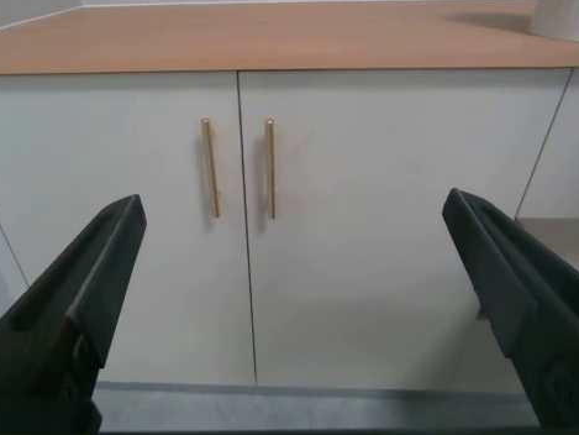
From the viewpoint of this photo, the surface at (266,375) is 782 millimetres away.
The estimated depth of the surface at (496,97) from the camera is 488 millimetres.
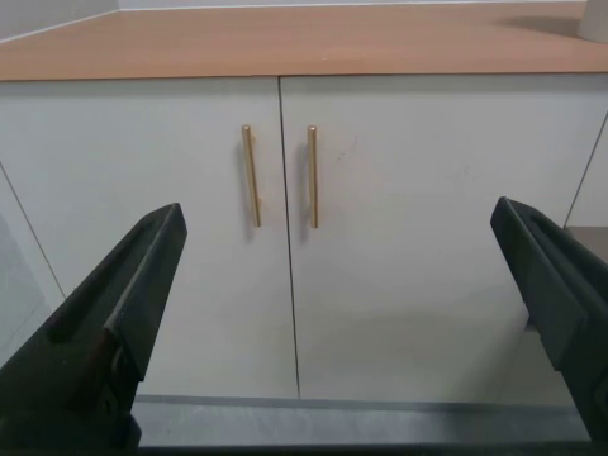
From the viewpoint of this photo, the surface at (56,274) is 651 millimetres away.
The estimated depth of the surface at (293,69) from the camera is 453 millimetres.
